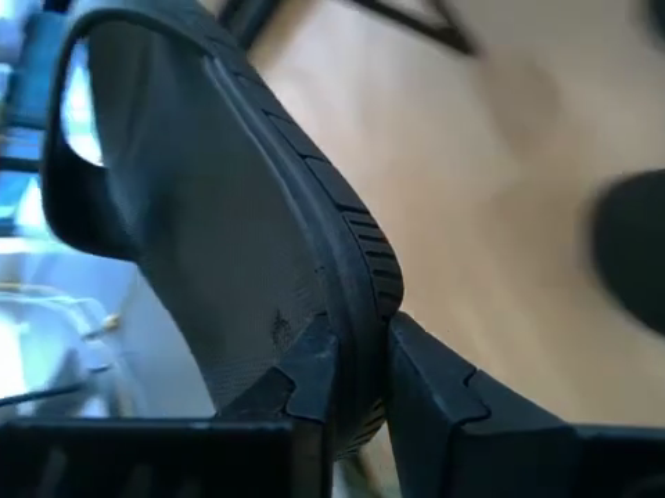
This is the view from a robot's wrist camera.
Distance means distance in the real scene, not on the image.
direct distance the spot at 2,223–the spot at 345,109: 503.5 cm
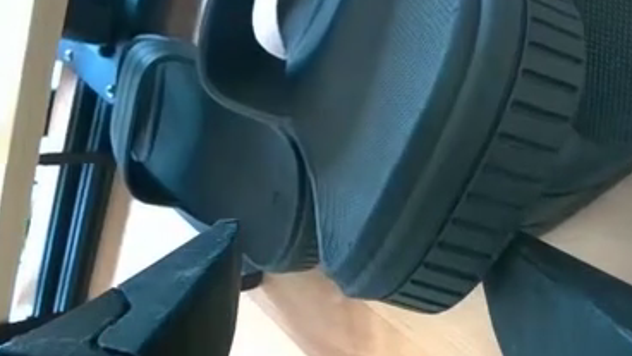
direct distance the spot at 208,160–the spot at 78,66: 23.4 cm
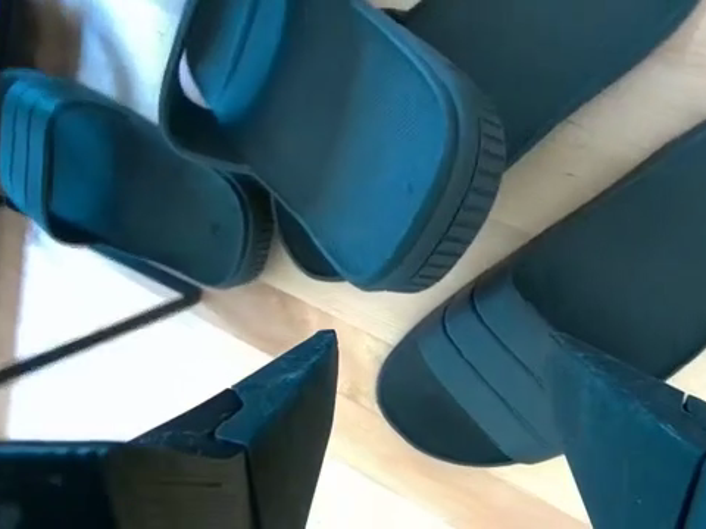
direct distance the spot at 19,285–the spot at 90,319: 8.3 cm
